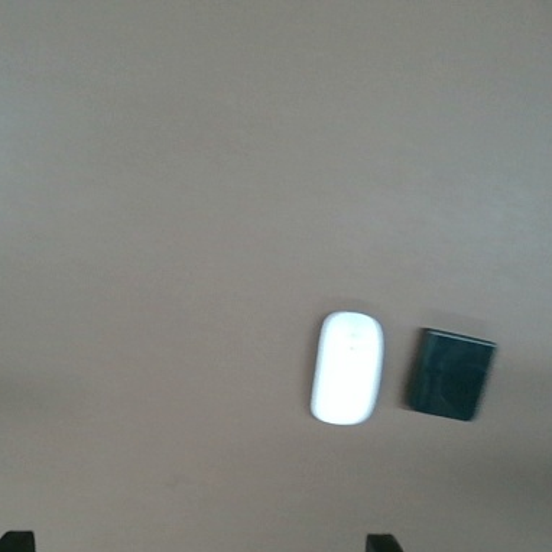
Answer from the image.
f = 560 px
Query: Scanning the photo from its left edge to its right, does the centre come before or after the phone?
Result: before
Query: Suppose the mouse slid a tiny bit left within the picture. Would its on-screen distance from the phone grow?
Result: yes
